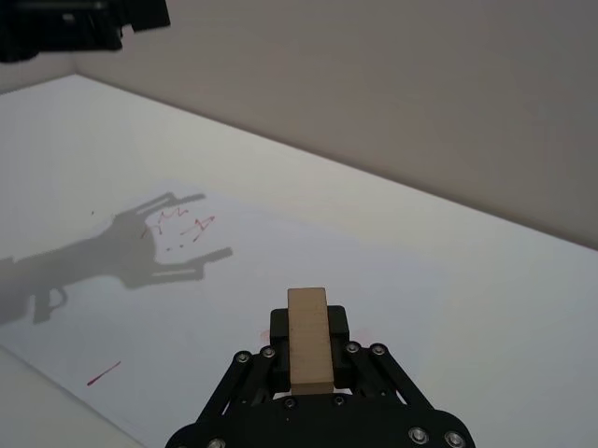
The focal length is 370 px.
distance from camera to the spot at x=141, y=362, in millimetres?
237 mm.

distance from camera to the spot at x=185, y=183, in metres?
0.362 m.

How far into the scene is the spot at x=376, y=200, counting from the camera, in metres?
0.353 m.

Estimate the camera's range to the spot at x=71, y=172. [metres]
0.376 m.

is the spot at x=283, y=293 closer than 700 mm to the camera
Yes.

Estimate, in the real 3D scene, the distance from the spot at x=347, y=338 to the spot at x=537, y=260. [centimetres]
23.3 cm.

